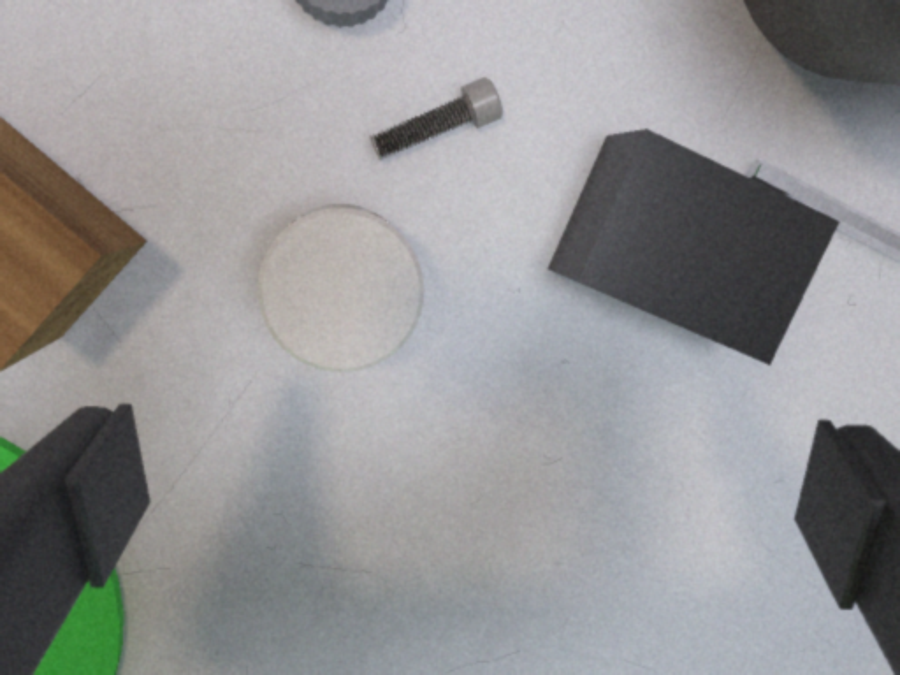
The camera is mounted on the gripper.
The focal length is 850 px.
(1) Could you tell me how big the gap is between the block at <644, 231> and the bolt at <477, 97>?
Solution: 2.4 cm
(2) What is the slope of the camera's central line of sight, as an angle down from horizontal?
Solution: 77°
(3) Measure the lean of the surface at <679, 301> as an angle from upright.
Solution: 90°
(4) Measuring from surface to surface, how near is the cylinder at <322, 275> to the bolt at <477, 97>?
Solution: 1.0 cm
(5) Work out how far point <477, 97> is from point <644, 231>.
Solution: 4.4 cm
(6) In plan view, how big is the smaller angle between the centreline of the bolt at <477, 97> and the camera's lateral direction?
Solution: 23°
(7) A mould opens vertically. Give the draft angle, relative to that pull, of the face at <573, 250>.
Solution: 0°
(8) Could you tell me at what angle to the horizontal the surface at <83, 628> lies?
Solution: 0°
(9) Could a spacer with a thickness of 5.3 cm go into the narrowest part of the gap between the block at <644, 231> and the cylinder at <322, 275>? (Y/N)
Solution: N
